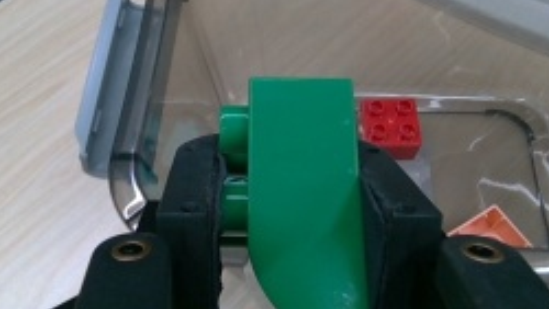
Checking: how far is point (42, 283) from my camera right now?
273 mm.

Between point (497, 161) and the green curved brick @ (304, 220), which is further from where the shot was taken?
Point (497, 161).

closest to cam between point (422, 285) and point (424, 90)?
Point (422, 285).

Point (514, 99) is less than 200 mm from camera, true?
No.

